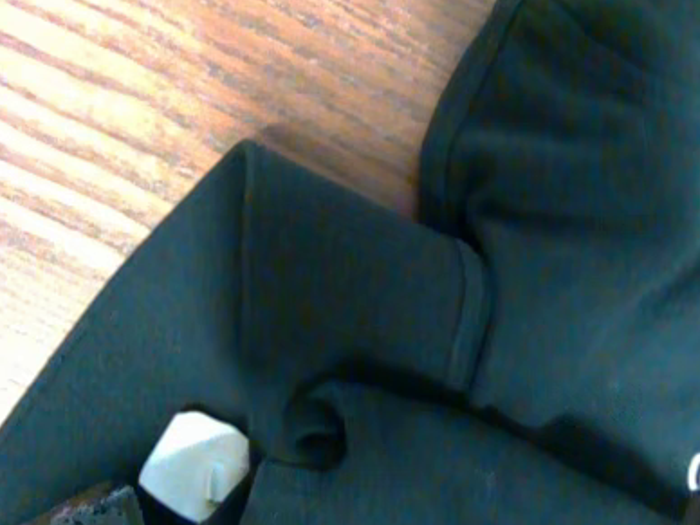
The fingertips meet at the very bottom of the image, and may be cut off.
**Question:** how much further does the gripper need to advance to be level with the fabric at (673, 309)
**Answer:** 11.1 cm

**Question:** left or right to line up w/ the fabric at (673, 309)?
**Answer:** right

